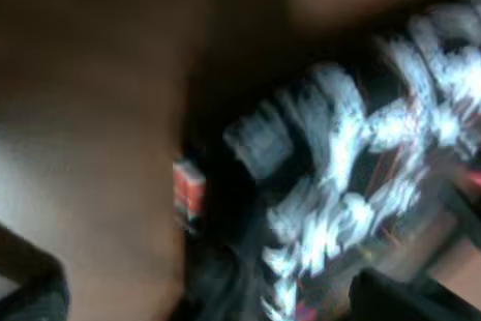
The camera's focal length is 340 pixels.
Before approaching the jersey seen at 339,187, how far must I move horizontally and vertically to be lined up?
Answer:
42 millimeters right, 20 millimeters up
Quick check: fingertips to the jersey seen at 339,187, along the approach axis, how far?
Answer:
21 millimeters
